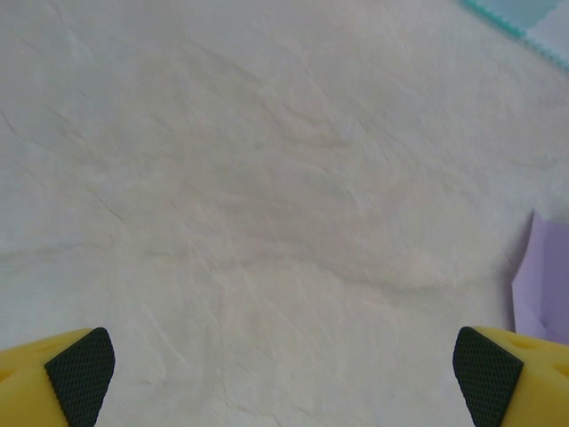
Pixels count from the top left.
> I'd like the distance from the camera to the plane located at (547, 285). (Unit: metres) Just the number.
0.329
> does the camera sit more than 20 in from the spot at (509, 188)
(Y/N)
N
